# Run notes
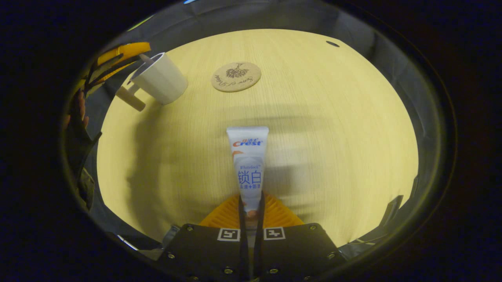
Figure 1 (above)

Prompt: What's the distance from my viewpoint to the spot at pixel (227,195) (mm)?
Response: 153 millimeters

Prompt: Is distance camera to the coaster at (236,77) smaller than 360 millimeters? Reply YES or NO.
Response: YES

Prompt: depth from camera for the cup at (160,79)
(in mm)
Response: 143 millimeters

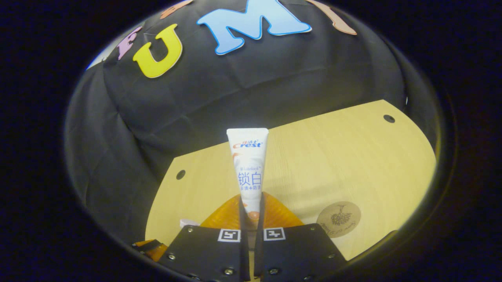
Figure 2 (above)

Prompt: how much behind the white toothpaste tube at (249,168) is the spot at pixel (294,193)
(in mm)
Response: 144 millimeters

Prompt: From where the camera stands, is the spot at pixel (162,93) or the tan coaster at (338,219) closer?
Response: The tan coaster at (338,219)

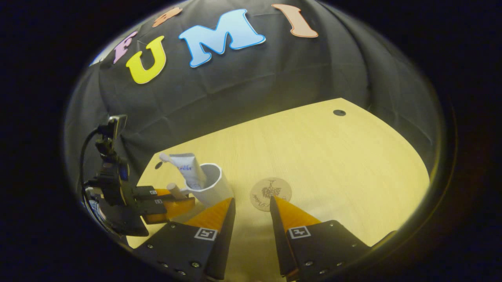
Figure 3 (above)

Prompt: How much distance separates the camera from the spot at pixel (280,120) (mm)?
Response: 504 millimeters

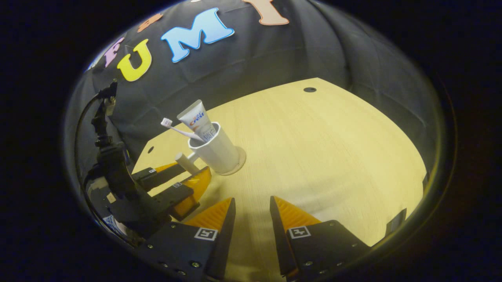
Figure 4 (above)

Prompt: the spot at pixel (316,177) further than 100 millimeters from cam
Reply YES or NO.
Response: YES

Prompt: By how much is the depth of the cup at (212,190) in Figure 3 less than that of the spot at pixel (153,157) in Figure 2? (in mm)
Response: 509 millimeters

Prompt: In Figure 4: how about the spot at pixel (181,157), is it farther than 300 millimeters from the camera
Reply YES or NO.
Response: NO

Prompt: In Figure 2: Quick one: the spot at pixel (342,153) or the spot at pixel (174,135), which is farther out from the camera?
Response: The spot at pixel (174,135)

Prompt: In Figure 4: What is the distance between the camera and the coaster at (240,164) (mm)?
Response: 299 millimeters

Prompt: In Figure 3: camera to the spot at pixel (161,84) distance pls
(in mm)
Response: 447 millimeters

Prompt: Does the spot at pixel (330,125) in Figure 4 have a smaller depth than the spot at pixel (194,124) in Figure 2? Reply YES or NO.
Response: YES

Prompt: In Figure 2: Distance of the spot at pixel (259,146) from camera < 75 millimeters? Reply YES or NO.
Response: NO

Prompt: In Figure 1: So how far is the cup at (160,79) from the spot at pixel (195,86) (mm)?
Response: 79 millimeters

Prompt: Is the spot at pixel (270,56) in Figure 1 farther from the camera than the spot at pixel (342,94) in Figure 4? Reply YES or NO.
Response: NO

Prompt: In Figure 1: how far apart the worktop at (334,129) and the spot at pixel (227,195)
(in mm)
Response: 188 millimeters

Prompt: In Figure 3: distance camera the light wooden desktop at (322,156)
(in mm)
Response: 294 millimeters

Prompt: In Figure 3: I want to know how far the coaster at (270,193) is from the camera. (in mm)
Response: 255 millimeters

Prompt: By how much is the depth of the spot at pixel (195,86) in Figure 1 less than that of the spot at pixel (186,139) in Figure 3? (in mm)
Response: 457 millimeters

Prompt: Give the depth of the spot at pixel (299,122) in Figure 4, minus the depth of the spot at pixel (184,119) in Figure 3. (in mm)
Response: -240 millimeters

